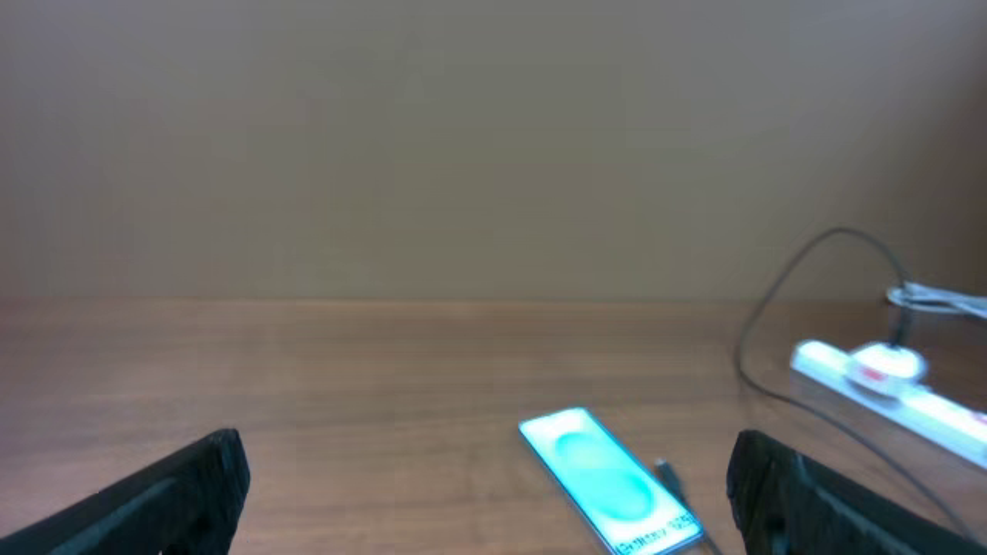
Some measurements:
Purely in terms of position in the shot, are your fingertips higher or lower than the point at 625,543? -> higher
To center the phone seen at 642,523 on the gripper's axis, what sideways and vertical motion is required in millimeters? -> 101 right, then 226 down
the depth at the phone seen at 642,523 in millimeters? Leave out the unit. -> 338
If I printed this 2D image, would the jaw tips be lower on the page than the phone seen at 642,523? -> no
